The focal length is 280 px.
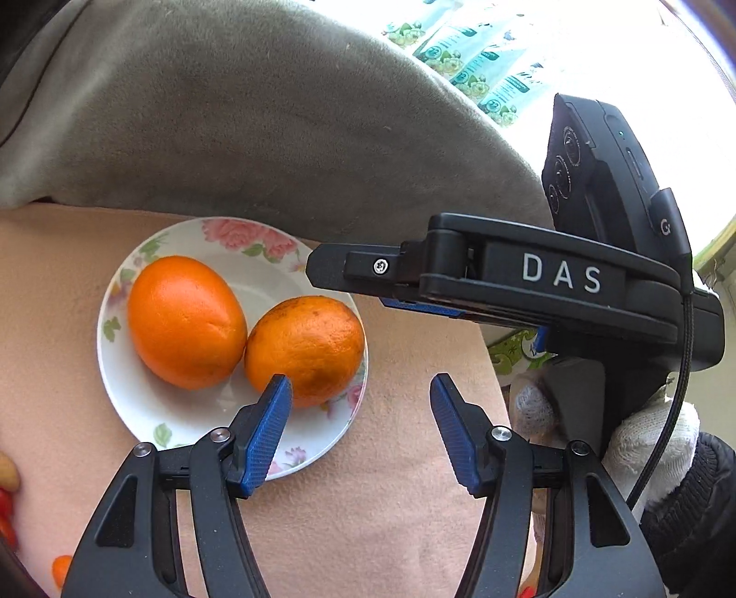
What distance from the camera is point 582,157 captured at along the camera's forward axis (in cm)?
7.5

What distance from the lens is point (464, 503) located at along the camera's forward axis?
0.203 metres

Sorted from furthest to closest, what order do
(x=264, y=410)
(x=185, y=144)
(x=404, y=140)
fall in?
(x=404, y=140)
(x=185, y=144)
(x=264, y=410)

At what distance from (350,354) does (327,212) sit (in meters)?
0.132

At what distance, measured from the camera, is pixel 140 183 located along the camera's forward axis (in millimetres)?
135

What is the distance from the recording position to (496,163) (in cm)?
19.8

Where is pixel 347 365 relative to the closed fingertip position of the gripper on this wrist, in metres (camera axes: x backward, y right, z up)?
(-0.011, -0.008, 0.004)

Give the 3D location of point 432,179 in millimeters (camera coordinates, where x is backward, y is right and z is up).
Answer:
(-207, 56, 101)

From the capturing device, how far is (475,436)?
74 millimetres

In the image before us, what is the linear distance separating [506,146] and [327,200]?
0.518 ft

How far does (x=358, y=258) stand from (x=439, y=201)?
166 millimetres

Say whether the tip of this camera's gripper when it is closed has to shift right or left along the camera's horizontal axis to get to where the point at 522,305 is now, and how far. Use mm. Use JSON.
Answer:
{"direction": "right", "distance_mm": 34}

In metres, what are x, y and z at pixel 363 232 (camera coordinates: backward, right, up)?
(-0.256, 0.000, 0.067)

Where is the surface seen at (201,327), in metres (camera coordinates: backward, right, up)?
(-0.118, -0.076, -0.010)

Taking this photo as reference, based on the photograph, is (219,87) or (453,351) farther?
(453,351)

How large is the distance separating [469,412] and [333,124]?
17.3 centimetres

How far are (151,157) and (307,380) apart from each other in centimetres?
16.6

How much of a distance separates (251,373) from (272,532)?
10.3 centimetres

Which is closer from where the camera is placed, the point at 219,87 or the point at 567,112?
the point at 567,112

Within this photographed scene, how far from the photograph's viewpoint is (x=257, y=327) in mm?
149

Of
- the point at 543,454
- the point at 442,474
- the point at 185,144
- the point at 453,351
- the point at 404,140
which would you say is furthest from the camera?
the point at 453,351

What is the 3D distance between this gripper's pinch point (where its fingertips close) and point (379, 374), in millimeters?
108

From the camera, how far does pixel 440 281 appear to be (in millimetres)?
60

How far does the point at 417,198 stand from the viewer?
225 mm

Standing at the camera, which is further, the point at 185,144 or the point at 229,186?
the point at 229,186

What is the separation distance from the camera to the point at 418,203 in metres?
0.229

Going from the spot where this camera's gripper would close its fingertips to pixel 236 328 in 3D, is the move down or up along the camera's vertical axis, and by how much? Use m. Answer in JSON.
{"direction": "up", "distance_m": 0.023}
